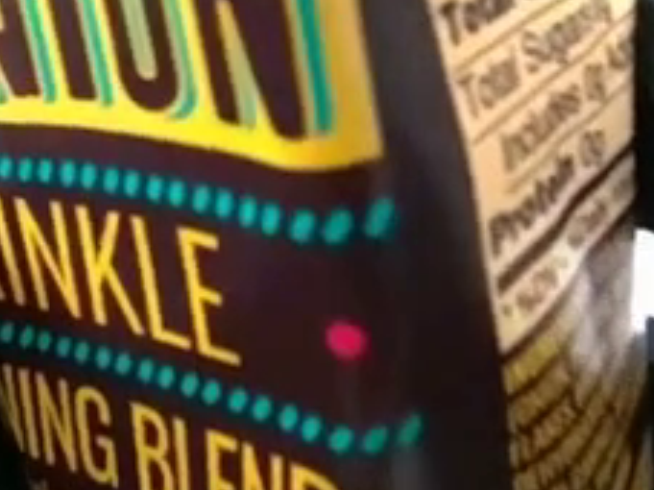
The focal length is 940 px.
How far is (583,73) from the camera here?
0.06 meters

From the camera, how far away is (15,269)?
2.58 inches

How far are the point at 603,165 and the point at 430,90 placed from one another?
0.02m

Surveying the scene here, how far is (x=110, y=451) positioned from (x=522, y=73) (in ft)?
0.13

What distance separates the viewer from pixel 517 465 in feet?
0.21

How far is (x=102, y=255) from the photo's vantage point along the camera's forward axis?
60mm

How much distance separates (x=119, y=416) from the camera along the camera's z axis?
66mm

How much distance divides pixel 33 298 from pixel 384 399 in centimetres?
2.6

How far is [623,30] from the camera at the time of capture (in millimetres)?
68

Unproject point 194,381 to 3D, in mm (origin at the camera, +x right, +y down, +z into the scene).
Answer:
(-9, 9, 60)

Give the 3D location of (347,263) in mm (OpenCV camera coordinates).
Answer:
(1, 1, 52)

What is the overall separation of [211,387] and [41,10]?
2.6cm

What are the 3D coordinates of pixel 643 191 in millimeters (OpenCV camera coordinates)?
(25, -4, 77)

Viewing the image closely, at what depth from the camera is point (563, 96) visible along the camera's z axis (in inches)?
2.42

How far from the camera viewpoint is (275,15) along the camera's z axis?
0.05 meters

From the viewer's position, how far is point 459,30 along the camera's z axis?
5.2 centimetres
